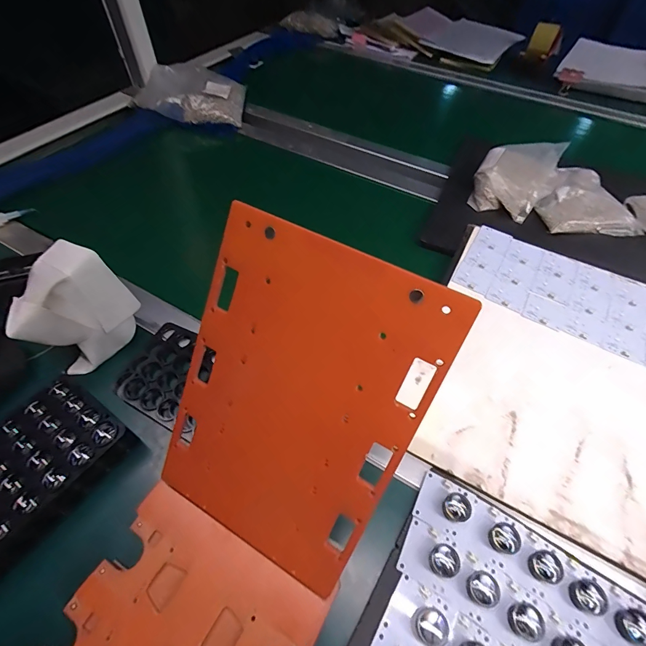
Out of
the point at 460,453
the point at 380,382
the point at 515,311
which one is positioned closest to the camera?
the point at 380,382

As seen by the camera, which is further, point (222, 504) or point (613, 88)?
point (613, 88)

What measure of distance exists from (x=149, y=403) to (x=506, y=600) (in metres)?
0.368

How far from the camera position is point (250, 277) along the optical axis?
232mm

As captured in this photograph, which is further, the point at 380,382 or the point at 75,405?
the point at 75,405

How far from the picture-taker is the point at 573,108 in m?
0.855

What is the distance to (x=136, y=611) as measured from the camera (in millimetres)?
257

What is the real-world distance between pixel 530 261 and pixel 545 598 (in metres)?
0.394

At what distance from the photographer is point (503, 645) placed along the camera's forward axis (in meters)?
0.269

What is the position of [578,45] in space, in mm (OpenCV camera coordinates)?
(669, -726, 929)

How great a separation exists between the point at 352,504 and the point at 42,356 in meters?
0.388

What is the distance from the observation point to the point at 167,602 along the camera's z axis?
10.25 inches

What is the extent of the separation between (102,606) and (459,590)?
27.3 centimetres

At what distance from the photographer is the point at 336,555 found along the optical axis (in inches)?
9.57

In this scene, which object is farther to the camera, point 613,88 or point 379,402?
point 613,88

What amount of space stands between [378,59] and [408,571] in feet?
3.934

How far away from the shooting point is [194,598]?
10.29 inches

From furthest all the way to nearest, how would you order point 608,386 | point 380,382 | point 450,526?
point 608,386 → point 450,526 → point 380,382

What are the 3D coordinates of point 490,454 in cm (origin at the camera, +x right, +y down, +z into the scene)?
(16.7, 13.2, 35.4)

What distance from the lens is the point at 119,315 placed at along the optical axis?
0.390m

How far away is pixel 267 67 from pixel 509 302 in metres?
0.898

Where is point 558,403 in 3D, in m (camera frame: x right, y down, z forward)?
(0.256, 0.088, 0.386)

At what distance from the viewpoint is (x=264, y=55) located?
920mm
